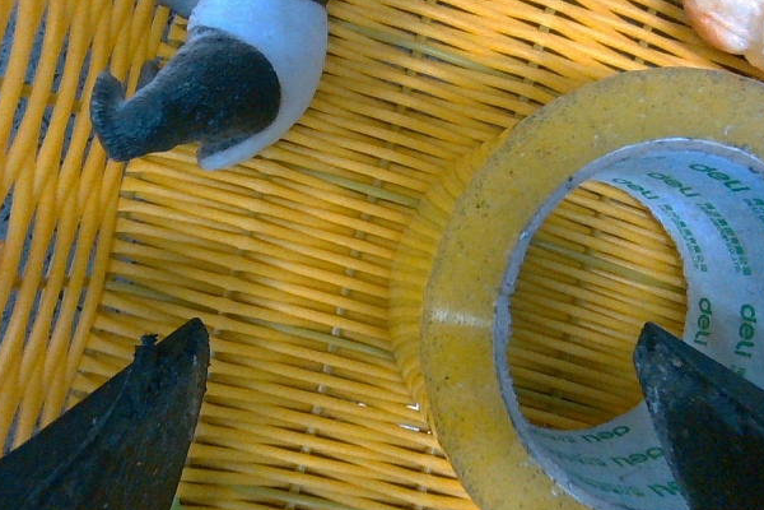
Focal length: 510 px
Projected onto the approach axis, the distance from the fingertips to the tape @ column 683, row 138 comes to 0.02 m.
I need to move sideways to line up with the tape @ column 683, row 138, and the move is 0.05 m right.
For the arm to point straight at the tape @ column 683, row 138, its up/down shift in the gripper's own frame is 0.03 m up.
